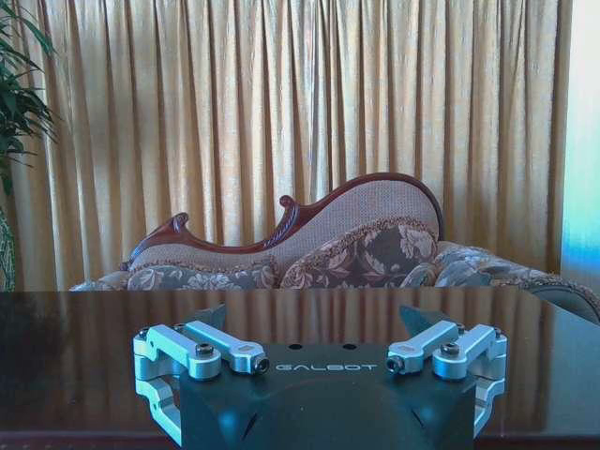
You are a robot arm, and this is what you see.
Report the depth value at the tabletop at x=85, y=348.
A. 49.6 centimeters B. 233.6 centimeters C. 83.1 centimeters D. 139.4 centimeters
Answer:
A
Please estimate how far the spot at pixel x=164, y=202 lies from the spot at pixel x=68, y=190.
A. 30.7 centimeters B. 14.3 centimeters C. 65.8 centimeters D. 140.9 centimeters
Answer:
C
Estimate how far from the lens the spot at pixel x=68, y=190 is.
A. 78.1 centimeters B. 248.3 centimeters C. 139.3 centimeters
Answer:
B
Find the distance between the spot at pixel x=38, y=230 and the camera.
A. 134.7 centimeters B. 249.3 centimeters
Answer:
B
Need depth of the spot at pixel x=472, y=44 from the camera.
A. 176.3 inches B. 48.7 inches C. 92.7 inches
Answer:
C
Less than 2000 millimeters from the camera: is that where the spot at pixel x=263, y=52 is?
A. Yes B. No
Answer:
B
